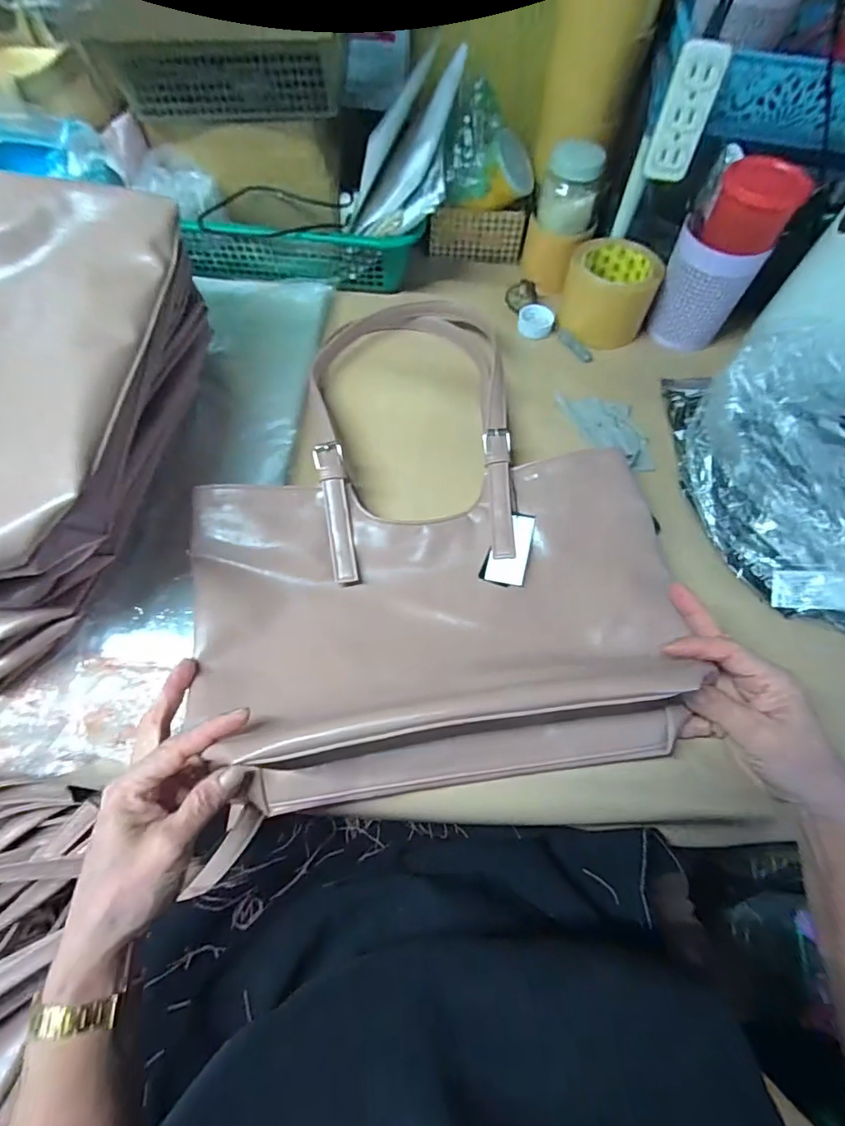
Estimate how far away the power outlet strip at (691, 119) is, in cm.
47.9
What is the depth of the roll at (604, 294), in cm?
59.5
